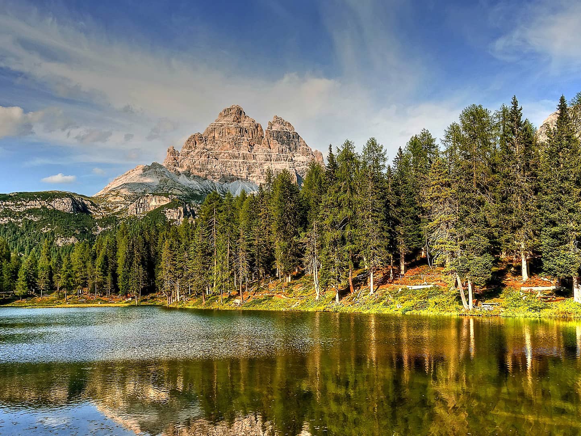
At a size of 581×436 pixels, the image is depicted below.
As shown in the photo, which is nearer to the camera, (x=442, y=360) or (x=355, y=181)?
(x=442, y=360)

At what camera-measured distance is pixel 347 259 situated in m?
67.1

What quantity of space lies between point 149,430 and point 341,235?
5273 cm

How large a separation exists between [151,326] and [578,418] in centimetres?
5148

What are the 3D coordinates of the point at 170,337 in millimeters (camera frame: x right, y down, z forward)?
(-13007, 12994, 45368)

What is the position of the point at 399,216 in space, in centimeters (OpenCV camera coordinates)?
(1881, -17, 7020)

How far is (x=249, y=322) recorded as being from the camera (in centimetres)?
5622

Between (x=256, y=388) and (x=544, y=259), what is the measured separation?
139 feet

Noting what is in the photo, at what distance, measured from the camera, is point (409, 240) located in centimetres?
6969

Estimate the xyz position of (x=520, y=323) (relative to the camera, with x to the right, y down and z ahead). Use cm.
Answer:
(2424, 1110, 4224)

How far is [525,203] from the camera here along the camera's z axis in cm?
5479

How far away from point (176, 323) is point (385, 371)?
41293mm

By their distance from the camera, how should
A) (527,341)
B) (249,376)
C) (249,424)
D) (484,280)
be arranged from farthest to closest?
(484,280)
(527,341)
(249,376)
(249,424)

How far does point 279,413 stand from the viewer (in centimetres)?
1893

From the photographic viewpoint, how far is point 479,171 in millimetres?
64054

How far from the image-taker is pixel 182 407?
2047cm

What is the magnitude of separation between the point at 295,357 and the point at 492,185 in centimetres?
4933

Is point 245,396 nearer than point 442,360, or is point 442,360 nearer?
point 245,396

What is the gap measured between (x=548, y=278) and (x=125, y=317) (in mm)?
67997

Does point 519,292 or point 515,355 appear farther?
point 519,292

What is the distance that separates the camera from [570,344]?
30.7 m

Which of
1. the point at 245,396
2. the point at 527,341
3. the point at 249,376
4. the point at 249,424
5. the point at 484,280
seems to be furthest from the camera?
the point at 484,280

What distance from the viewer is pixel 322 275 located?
2722 inches
